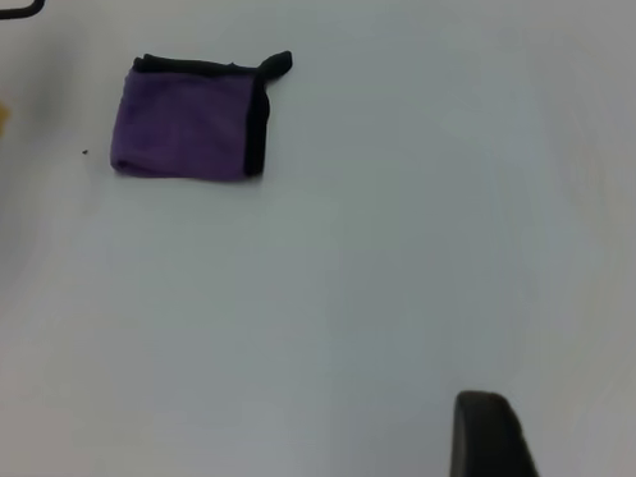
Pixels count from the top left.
<question>Find the depth of the surface at x=337, y=229.</question>
<answer>approx. 55.3 cm</answer>
<question>Find the depth of the surface at x=635, y=70.</question>
<answer>approx. 63.5 cm</answer>
<question>Find the depth of the surface at x=356, y=328.</question>
<answer>approx. 51.4 cm</answer>
<question>Find the depth of the surface at x=188, y=376.</question>
<answer>approx. 49.5 cm</answer>
<question>Find the depth of the surface at x=552, y=49.</question>
<answer>approx. 64.6 cm</answer>
<question>Find the depth of the surface at x=412, y=69.</question>
<answer>approx. 63.1 cm</answer>
<question>How far from the surface at x=412, y=69 is the surface at x=188, y=376?</question>
<answer>approx. 30.7 cm</answer>
